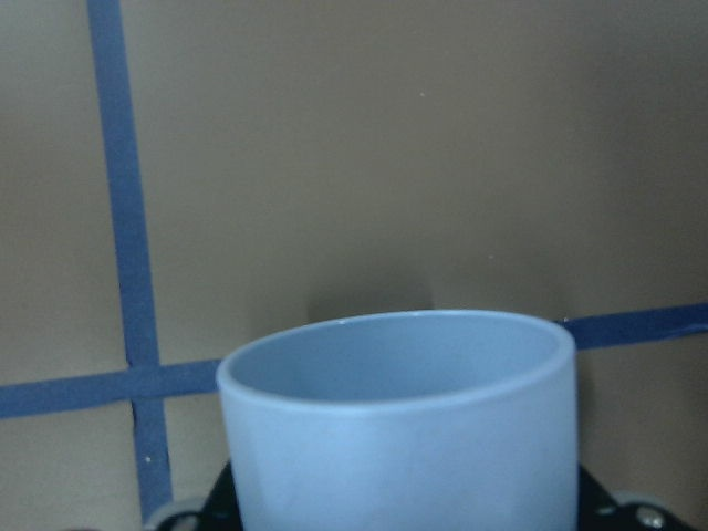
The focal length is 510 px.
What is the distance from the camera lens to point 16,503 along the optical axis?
0.515 feet

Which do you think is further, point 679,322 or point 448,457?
point 679,322

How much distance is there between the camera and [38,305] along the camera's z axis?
15.9 centimetres

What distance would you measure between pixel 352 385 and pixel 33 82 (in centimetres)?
13.7

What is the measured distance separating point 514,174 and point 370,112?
4.9 cm

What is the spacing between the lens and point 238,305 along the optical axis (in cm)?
15.9

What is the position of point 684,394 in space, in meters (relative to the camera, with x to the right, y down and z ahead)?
(0.102, 0.040, 0.159)

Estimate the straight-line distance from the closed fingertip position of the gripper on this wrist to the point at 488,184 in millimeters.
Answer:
88

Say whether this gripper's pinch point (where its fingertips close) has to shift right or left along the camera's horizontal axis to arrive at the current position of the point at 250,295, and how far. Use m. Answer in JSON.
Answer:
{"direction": "left", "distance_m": 0.044}

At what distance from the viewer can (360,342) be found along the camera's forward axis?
0.153m

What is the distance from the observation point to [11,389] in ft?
0.517

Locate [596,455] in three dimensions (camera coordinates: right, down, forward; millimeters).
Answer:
(74, 59, 158)

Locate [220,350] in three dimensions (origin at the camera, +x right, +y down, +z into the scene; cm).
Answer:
(-4.2, 2.6, 15.9)

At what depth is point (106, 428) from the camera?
6.22 inches

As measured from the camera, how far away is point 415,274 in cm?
15.9

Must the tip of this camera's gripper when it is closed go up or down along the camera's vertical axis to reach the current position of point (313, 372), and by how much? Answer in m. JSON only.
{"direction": "up", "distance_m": 0.026}

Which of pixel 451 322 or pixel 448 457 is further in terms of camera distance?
pixel 451 322

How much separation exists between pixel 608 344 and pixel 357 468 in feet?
0.335

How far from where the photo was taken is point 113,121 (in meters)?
0.160

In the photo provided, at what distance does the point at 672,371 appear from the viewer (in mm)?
159

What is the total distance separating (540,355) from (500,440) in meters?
0.045

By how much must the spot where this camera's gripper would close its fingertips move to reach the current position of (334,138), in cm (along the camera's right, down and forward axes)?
(-1.9, -9.7, 0.0)

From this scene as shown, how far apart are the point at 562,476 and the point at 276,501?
0.060 metres

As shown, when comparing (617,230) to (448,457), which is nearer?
(448,457)

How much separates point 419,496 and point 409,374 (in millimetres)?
58
